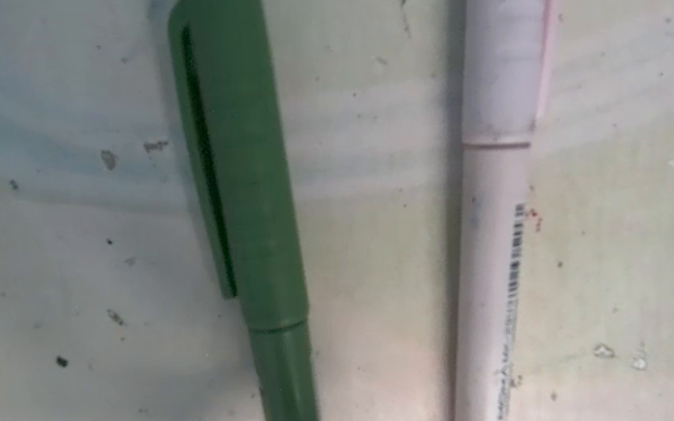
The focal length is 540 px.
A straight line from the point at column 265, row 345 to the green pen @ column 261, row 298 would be 1cm long.
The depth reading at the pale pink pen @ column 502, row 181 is 10cm.
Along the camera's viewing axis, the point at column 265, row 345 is 10cm out.
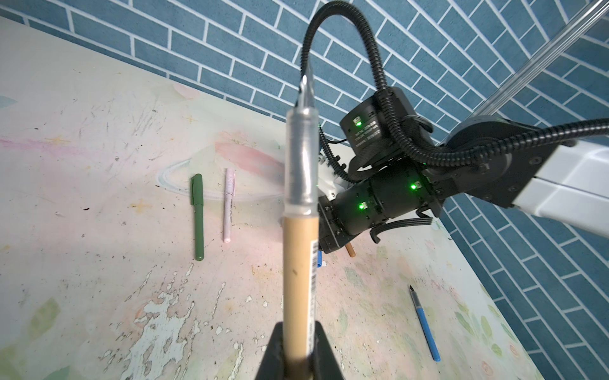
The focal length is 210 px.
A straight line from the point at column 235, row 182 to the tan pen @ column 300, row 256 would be 34cm long.
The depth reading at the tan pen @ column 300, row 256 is 6cm.
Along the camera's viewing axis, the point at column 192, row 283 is 26cm out.
